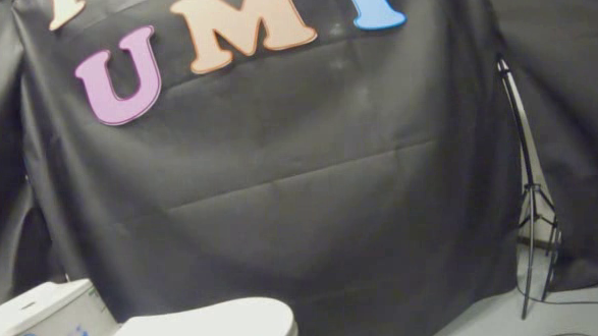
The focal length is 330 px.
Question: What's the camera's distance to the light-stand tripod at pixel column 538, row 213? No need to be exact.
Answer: 0.90 m

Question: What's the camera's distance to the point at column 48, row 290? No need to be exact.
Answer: 0.48 m

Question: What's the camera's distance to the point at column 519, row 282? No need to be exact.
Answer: 0.95 m

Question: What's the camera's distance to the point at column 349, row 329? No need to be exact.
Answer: 0.79 m

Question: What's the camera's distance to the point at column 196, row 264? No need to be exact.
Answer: 0.78 m

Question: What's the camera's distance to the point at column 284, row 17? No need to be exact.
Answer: 0.79 m

